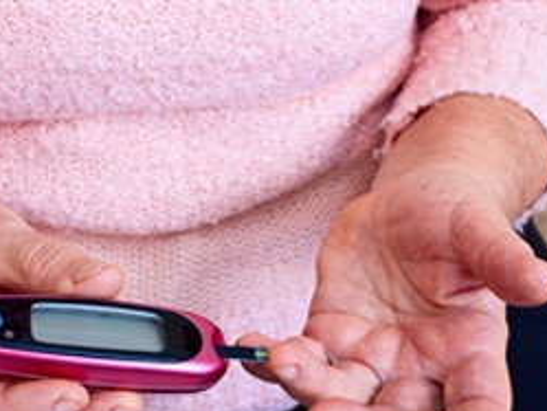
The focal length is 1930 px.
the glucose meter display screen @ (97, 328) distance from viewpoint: 64.7 cm.
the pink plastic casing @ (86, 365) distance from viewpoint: 64.2 cm.
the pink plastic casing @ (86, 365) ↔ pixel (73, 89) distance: 13.1 cm.
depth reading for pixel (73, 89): 72.6 cm.
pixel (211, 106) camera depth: 75.1 cm.
